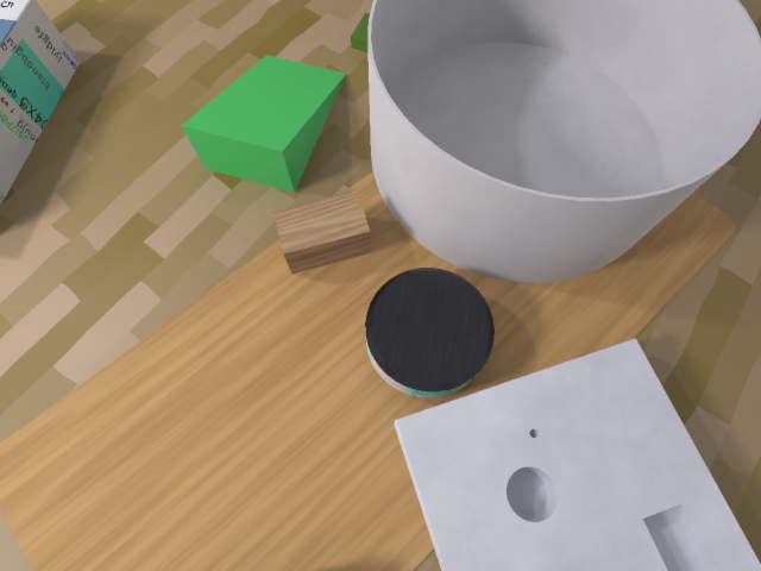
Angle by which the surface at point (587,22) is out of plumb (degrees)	0 deg
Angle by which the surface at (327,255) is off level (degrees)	90 deg
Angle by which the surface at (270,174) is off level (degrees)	90 deg
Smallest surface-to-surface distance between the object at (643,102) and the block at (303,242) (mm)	24 millimeters
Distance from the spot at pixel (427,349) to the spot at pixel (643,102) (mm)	301 millimeters
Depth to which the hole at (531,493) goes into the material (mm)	18 millimeters
